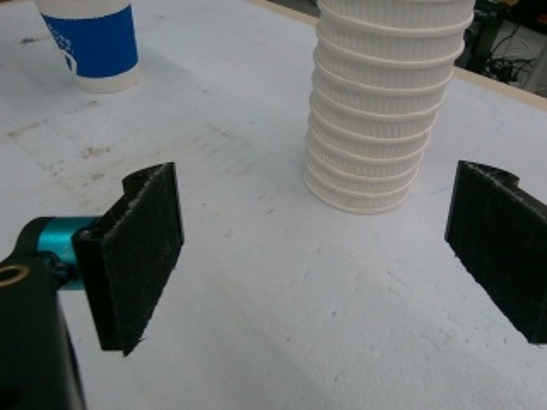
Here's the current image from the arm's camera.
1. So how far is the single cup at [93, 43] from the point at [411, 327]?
327 mm.
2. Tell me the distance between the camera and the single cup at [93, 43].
319 mm.
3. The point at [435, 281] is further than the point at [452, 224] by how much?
96 mm.
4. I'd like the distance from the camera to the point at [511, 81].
1704 mm.
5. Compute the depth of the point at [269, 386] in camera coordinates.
167 mm.
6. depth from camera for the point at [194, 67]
391 mm.
